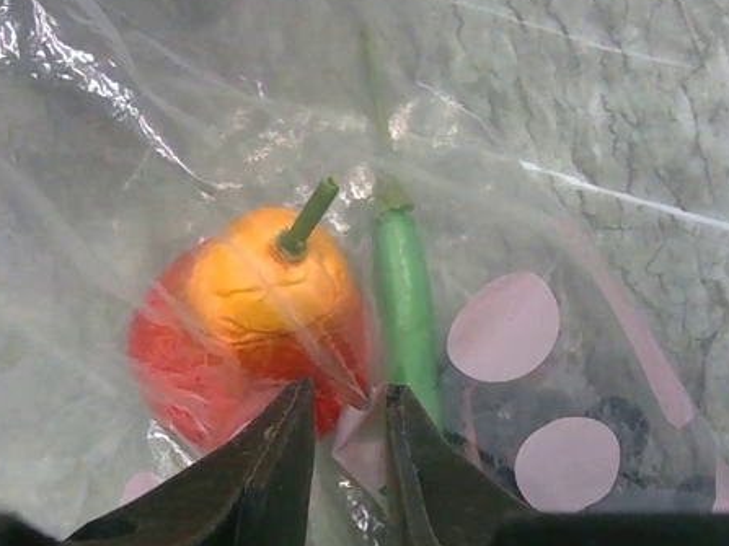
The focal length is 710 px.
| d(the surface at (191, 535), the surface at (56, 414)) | 15.2 cm |
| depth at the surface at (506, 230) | 21.4 cm |
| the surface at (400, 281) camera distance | 19.8 cm |
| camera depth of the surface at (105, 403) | 20.4 cm |
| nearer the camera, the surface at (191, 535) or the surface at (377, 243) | the surface at (191, 535) |
